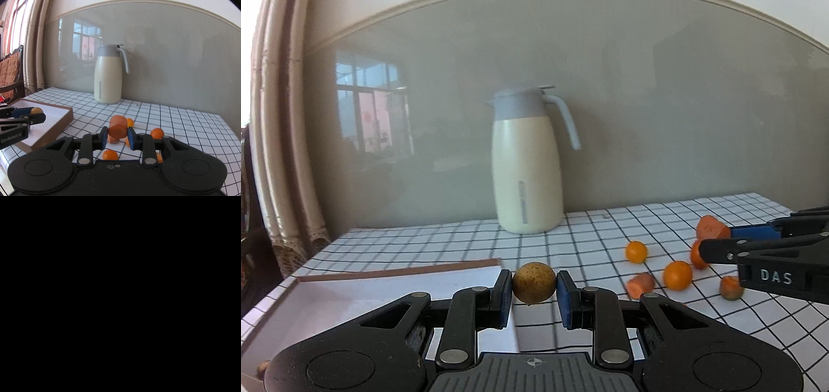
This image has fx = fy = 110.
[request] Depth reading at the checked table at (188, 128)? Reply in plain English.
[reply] The checked table at (188, 128) sits about 0.354 m away.
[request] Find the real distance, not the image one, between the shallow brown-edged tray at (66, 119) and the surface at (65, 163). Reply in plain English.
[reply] They're about 0.310 m apart.
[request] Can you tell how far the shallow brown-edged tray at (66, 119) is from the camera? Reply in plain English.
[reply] Roughly 0.329 m from the viewpoint.
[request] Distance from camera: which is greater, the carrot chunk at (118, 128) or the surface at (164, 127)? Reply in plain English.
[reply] Farther: the surface at (164, 127)
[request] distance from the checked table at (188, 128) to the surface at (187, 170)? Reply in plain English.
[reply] ~0.387 m
